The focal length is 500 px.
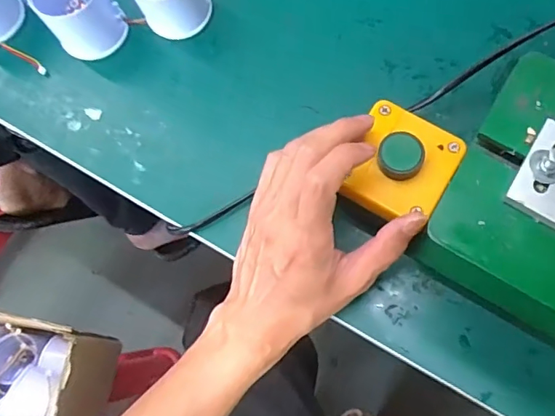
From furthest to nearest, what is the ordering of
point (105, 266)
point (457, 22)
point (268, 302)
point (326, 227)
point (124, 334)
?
point (124, 334)
point (105, 266)
point (457, 22)
point (268, 302)
point (326, 227)

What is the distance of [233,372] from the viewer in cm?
32.0

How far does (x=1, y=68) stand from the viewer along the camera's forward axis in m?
0.428

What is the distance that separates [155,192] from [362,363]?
2.398ft

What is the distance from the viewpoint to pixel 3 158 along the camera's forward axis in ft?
3.132

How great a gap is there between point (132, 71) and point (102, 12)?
47 mm

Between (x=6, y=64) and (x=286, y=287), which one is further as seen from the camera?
(x=6, y=64)

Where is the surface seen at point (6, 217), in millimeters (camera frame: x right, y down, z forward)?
(-491, 16, 1002)

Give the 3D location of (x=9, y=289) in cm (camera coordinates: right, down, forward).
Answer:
(-53.0, 16.2, 110.2)

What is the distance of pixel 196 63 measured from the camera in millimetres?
409

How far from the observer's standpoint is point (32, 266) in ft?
3.596

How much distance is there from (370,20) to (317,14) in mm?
45

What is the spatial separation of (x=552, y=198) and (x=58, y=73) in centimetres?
37.4

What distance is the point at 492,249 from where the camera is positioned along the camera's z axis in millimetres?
288

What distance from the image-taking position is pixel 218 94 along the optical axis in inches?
15.87

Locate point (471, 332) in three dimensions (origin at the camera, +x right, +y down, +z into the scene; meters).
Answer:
(0.133, 0.085, 0.333)

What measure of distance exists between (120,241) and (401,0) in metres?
0.813

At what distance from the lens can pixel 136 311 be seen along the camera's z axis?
1.234 metres

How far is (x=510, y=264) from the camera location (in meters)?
0.285

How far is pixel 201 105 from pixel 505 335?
0.281 metres

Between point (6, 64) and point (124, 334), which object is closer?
point (6, 64)

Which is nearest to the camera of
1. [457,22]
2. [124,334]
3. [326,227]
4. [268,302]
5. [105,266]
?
[326,227]

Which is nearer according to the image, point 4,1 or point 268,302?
point 268,302
